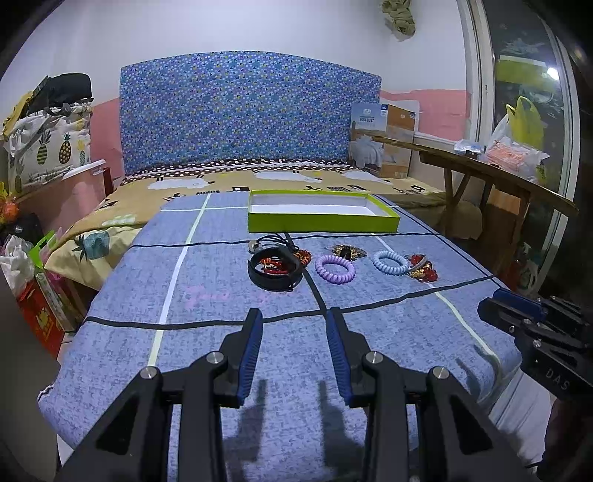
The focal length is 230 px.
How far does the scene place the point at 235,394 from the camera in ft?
0.207

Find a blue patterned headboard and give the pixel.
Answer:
(248, 111)

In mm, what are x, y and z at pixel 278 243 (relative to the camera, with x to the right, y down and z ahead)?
(-22, -16, 334)

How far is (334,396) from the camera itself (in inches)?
5.39

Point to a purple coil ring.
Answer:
(334, 268)

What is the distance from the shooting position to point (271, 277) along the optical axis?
0.241m

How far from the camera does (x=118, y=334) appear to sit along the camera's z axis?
15.6 centimetres

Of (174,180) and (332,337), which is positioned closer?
(332,337)

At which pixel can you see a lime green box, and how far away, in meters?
(323, 221), 0.374 meters

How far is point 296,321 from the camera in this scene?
20.1 centimetres

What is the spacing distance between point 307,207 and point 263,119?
1209 mm

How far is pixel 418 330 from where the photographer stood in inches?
7.59

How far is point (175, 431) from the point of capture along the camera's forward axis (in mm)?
98

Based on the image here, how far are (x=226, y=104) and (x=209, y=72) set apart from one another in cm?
28.4

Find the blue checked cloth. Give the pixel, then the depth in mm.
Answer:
(201, 340), 174 mm

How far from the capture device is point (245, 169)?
125.4cm

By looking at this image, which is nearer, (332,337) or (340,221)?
(332,337)

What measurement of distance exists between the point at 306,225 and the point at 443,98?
5.210 feet

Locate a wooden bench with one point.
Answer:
[496,175]

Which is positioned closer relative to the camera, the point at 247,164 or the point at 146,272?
the point at 146,272

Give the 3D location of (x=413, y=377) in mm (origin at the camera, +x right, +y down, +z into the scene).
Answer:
(45, 46, 68)

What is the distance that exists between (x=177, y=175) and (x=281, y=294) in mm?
1179

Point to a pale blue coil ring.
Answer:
(391, 261)
